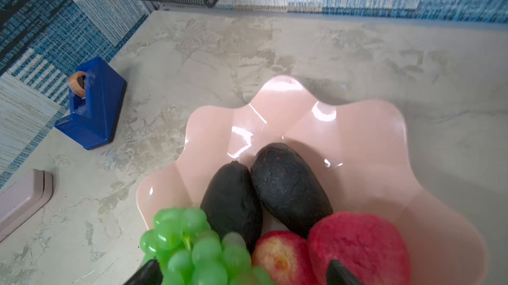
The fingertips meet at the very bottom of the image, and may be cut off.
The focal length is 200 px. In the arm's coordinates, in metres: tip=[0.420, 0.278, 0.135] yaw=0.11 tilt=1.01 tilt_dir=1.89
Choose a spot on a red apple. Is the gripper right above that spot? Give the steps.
Red apple: at (280, 255)
Where the gripper would land: (260, 274)
Gap right in the picture ≈ 0.010 m
Gap up in the picture ≈ 0.012 m
Picture right, in the arm's axes = (cos(yaw), sin(yaw)) = (cos(0.11), sin(0.11)) = (0.994, 0.110)
Picture up, in the arm's axes = (-sin(yaw), cos(yaw)) = (-0.110, 0.994)
Move = gap right × picture right + gap up × picture up = 0.010 × (0.994, 0.110) + 0.012 × (-0.110, 0.994) = (0.009, 0.013) m
New position = tip + move = (0.420, 0.278) + (0.009, 0.013) = (0.429, 0.291) m
Distance to move = √(0.009² + 0.013²) = 0.016 m
Lined up (within 0.02 m)? 0.016 < 0.02, so yes
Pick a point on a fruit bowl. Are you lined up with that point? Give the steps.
Fruit bowl: at (349, 140)
Where the gripper would land: (260, 274)
Gap right in the picture ≈ 0.080 m
Gap up in the picture ≈ 0.099 m
Picture right, in the arm's axes = (cos(yaw), sin(yaw)) = (cos(0.11), sin(0.11)) = (0.994, 0.110)
Picture up, in the arm's axes = (-sin(yaw), cos(yaw)) = (-0.110, 0.994)
Move = gap right × picture right + gap up × picture up = 0.080 × (0.994, 0.110) + 0.099 × (-0.110, 0.994) = (0.069, 0.107) m
New position = tip + move = (0.420, 0.278) + (0.069, 0.107) = (0.489, 0.385) m
Distance to move = √(0.069² + 0.107²) = 0.127 m
Lined up (within 0.02 m)? 0.127 ≥ 0.02, so no
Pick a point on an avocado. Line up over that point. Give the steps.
Avocado: at (289, 190)
Where the gripper would land: (260, 274)
Gap right in the picture ≈ 0.024 m
Gap up in the picture ≈ 0.059 m
Picture right, in the arm's axes = (cos(yaw), sin(yaw)) = (cos(0.11), sin(0.11)) = (0.994, 0.110)
Picture up, in the arm's axes = (-sin(yaw), cos(yaw)) = (-0.110, 0.994)
Move = gap right × picture right + gap up × picture up = 0.024 × (0.994, 0.110) + 0.059 × (-0.110, 0.994) = (0.017, 0.061) m
New position = tip + move = (0.420, 0.278) + (0.017, 0.061) = (0.437, 0.339) m
Distance to move = √(0.017² + 0.061²) = 0.063 m
Lined up to begin with (within 0.02 m)? 0.063 ≥ 0.02, so no
